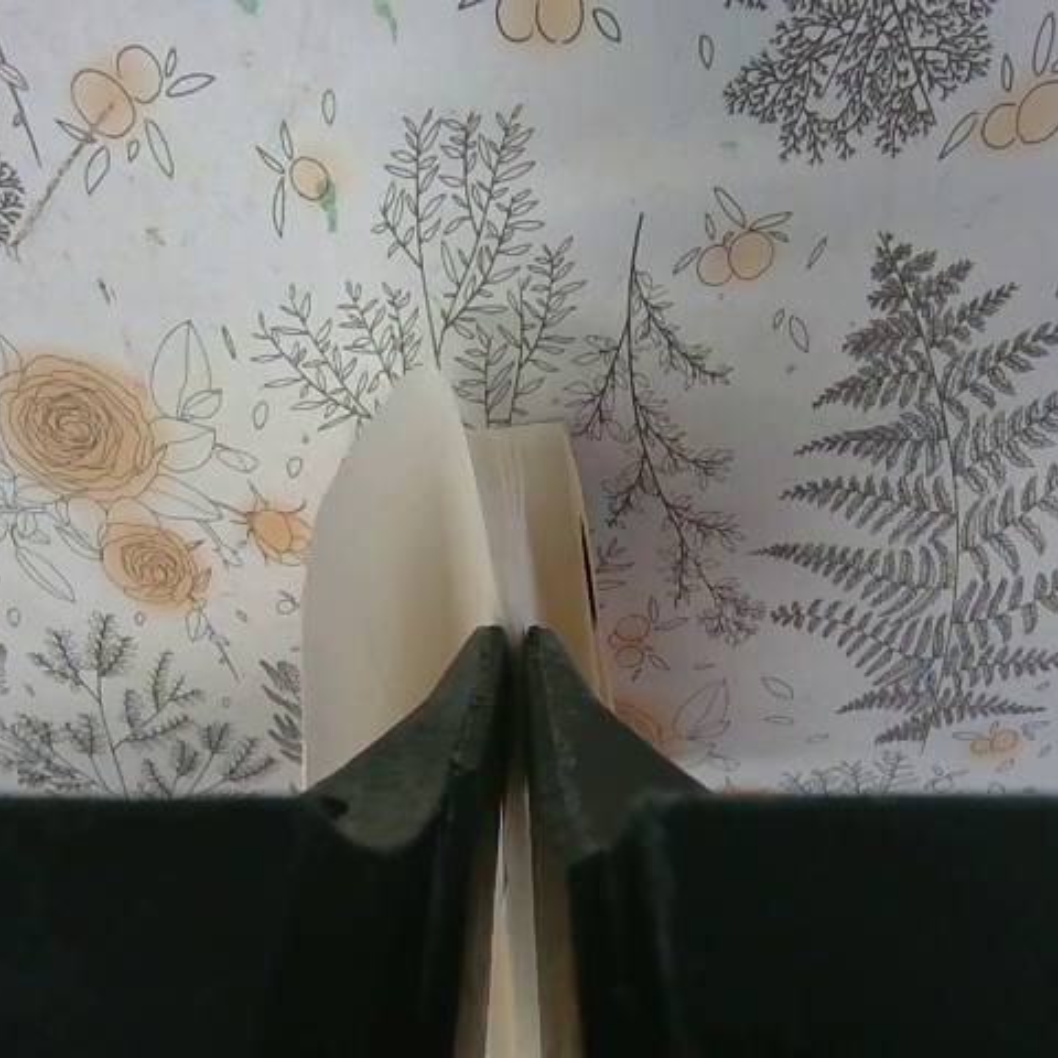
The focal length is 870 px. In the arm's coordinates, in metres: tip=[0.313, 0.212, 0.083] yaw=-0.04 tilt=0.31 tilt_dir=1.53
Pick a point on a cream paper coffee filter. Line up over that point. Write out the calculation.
Cream paper coffee filter: pixel (404, 532)
Going straight down, the gripper lands at: (510, 607)
Offset right in the picture: about -0.024 m
Offset up in the picture: about -0.004 m
Picture right, in the arm's axes = (cos(yaw), sin(yaw)) = (cos(-0.04), sin(-0.04)) = (0.999, -0.040)
Picture up, in the arm's axes = (-sin(yaw), cos(yaw)) = (0.040, 0.999)
Move = offset right * picture right + offset up * picture up = -0.024 * (0.999, -0.040) + (-0.004) * (0.040, 0.999) = (-0.024, -0.003) m
Target = tip + move = (0.313, 0.212) + (-0.024, -0.003) = (0.289, 0.209) m
Length of the move = sqrt((-0.024)^2 + (-0.003)^2) = 0.024 m
Lined up to begin with (within 0.02 m)? 0.024 >= 0.02, so no
